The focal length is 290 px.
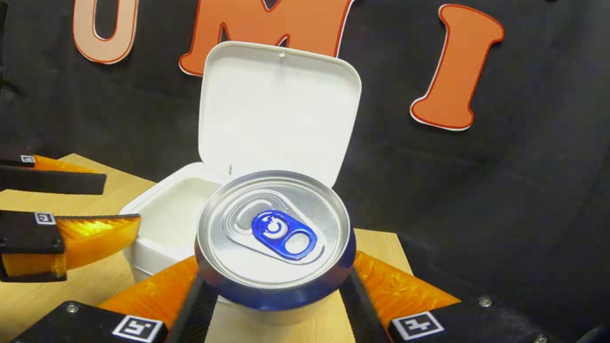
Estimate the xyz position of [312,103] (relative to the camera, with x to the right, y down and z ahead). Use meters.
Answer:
(0.009, -0.083, 0.300)

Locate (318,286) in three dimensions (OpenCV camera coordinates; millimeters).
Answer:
(6, 50, 101)

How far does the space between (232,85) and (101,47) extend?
0.525m

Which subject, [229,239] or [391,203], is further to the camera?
[391,203]

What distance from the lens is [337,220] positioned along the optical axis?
0.362ft

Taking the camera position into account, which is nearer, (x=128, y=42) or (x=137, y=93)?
(x=128, y=42)

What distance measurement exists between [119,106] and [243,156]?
504 millimetres

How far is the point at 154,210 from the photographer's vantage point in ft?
0.899

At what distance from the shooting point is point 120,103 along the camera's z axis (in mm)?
601

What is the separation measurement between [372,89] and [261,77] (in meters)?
0.299

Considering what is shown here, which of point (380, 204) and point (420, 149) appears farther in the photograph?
point (380, 204)

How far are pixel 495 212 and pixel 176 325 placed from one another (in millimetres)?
807

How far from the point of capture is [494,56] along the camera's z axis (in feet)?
1.455

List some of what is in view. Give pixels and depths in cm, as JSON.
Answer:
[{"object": "pop can", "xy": [274, 240], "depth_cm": 10.5}]

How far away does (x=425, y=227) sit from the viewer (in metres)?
0.715

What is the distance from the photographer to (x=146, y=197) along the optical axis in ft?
0.880

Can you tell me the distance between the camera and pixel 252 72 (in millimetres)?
294

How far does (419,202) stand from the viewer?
67.5 centimetres
